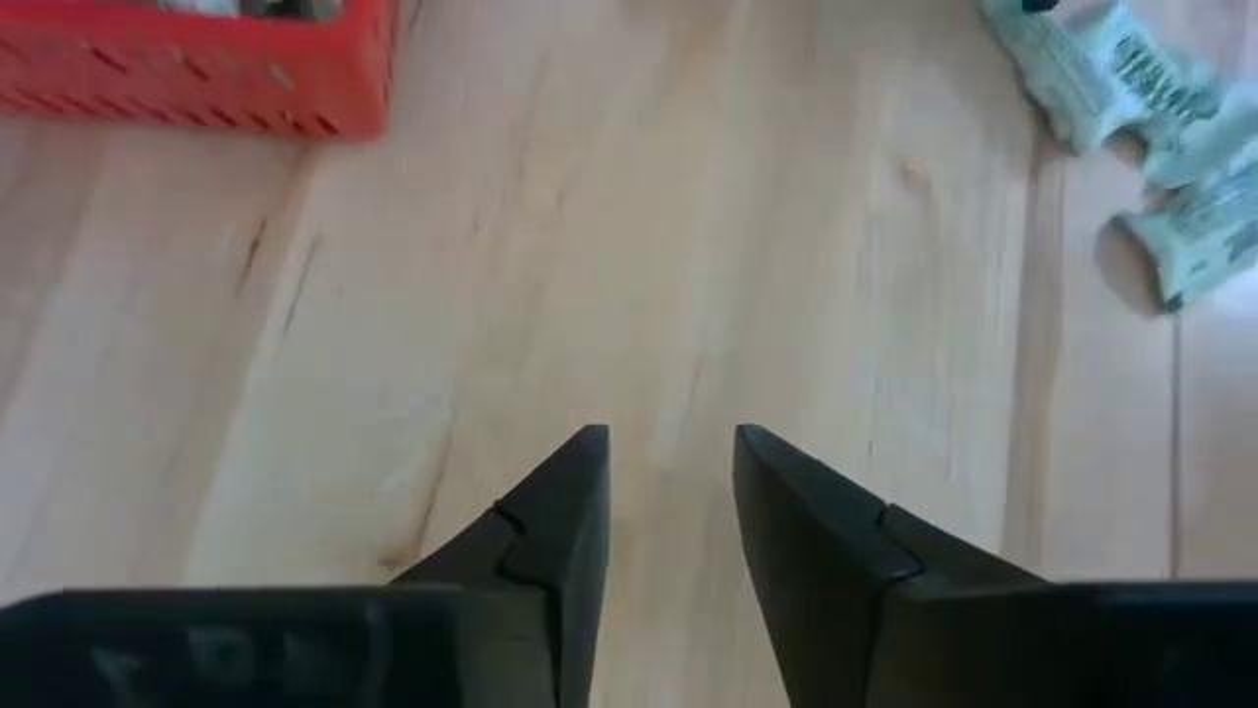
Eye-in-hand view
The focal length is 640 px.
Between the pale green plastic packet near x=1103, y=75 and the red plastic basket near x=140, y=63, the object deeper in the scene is the pale green plastic packet.
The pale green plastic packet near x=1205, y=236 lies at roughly 164mm from the camera.
